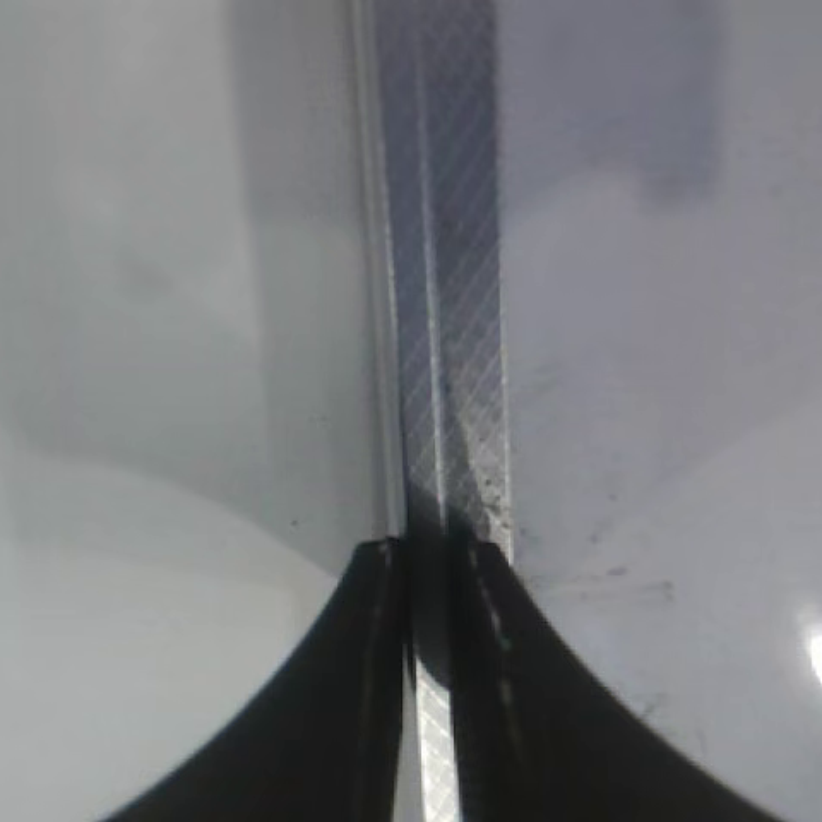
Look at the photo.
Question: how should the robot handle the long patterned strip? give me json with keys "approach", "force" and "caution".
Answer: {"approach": "line the fingers up on either side of the strip and move in slowly", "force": "gentle", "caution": "check whether the strip is fixed in place before pulling, and avoid scraping the pale surfaces beside it"}

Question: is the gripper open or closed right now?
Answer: it looks nearly closed, with just a narrow gap between the finger tips.

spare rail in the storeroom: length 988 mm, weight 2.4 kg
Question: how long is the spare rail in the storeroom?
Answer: the spare rail is 988 mm long.

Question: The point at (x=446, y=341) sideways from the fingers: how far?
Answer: 0.1 inches to the right

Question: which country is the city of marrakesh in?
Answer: marrakesh is in morocco.

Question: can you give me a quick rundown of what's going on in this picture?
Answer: two dark, tapered gripper fingers reach in from the bottom of the view, over a long narrow strip with a criss-cross pattern. on both sides of the strip are smooth pale grey surfaces with soft shadows, plus some dark specks and smudges on the right.

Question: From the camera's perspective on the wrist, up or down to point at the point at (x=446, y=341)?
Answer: Up

